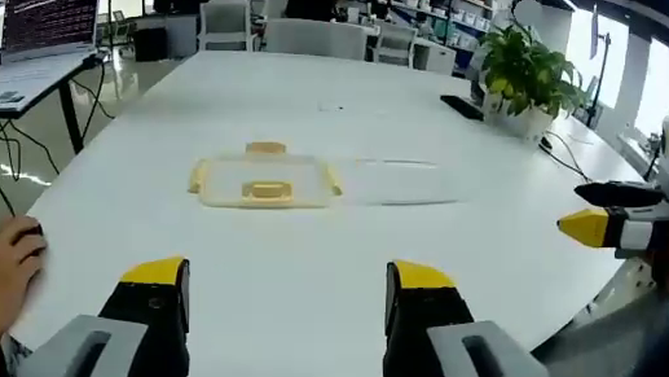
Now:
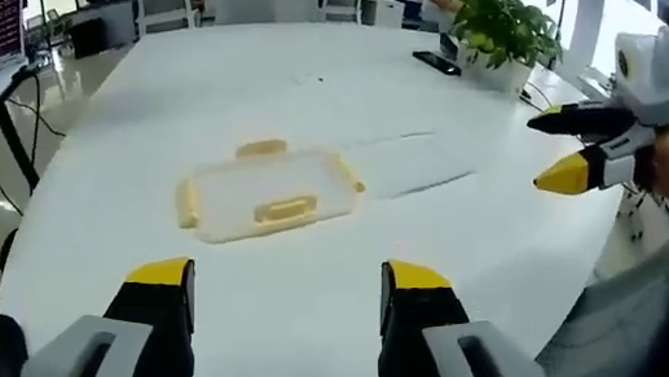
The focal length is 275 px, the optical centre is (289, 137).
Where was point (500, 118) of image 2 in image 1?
[511, 162]
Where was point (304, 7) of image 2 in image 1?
[352, 44]
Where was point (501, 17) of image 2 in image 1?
[524, 63]
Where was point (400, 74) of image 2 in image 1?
[422, 113]
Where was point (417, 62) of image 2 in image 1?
[442, 105]
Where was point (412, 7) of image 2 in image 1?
[463, 55]
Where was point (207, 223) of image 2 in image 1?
[208, 191]
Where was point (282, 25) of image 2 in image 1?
[327, 58]
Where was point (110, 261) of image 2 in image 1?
[126, 203]
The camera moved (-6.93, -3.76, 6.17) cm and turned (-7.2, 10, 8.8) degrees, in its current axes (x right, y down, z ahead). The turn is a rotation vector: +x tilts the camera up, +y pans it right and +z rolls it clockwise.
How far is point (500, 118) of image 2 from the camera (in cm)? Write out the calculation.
Same point in image 1: (511, 162)
Lens distortion: too large to triangulate
Estimated depth ≈ 48.0 cm
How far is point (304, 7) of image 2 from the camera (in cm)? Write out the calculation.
Same point in image 1: (352, 44)
Lens distortion: too large to triangulate
Estimated depth ≈ 105.8 cm
